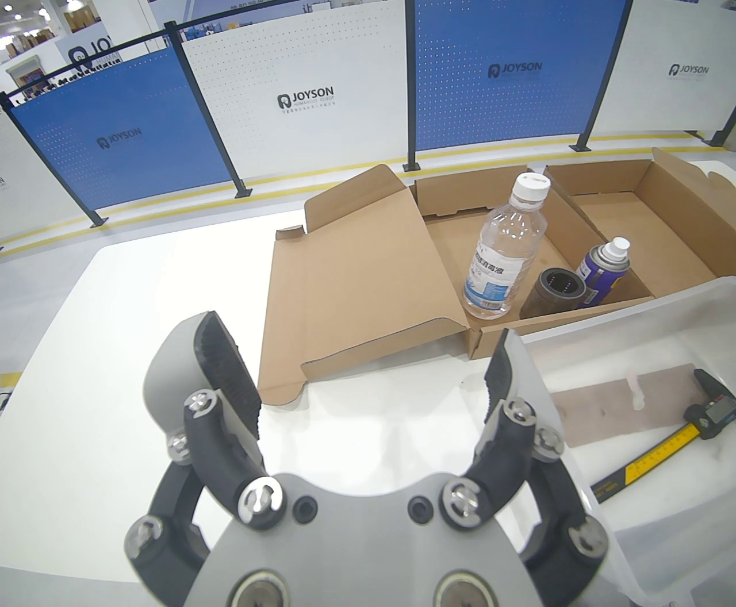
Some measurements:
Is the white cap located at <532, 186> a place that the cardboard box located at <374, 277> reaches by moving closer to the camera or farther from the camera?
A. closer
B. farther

A

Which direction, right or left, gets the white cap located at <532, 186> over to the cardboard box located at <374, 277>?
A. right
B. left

B

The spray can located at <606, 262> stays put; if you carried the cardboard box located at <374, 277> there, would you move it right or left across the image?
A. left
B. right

B

